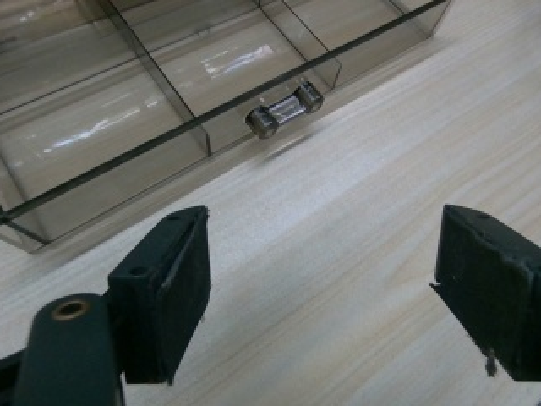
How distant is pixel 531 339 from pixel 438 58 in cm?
17.8

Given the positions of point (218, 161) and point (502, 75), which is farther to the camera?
point (502, 75)

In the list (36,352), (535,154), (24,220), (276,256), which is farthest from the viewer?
(535,154)

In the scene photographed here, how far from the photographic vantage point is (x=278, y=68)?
0.618ft

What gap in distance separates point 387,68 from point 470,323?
0.497ft

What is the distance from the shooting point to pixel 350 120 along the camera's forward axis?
0.178 m

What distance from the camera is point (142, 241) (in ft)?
0.254

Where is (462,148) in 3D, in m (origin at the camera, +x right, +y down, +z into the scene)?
(0.095, -0.027, 0.175)

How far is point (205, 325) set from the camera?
0.136m

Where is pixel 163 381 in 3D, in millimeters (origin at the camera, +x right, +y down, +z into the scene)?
(-20, 33, 68)

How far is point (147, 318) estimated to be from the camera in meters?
0.065

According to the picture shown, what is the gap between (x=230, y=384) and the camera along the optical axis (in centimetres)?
12.8

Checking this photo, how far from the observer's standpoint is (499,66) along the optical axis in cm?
20.0

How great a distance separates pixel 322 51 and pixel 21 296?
0.572ft

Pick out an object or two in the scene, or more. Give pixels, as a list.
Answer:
- clear box [109,93]

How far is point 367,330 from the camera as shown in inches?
5.43

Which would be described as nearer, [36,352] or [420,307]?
[36,352]

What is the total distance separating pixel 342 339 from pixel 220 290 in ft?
0.163
